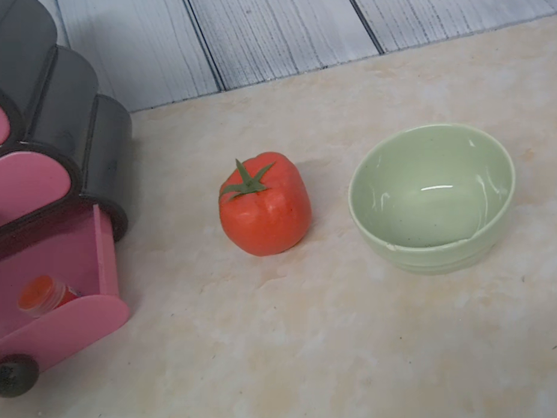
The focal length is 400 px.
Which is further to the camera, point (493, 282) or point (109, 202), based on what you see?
point (109, 202)

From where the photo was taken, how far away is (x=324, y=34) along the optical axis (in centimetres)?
52.3

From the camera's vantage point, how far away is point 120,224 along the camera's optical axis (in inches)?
17.98

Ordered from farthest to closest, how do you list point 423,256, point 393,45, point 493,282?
point 393,45
point 493,282
point 423,256

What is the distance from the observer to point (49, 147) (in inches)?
15.76

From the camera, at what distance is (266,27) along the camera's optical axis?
536 mm

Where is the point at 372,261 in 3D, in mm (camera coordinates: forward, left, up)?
(314, -77, -40)

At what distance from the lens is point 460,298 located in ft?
0.858

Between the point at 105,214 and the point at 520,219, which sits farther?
the point at 105,214

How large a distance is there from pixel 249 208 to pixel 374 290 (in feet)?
0.367

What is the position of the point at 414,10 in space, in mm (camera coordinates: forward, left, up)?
(471, -165, 221)

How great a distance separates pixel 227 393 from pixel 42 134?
0.842 ft

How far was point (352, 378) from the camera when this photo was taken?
0.866ft

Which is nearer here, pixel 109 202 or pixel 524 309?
pixel 524 309

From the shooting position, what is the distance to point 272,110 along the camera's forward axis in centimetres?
50.8

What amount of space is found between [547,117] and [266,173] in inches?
10.06

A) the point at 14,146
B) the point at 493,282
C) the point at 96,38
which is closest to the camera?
the point at 493,282

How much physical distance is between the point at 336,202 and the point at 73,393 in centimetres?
25.5

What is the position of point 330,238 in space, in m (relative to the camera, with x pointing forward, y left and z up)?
(0.346, -0.047, -0.025)

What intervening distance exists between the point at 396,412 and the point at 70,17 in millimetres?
588

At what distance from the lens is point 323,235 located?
35.3cm

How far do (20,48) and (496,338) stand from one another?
44.5cm

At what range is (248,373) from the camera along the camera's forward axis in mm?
302
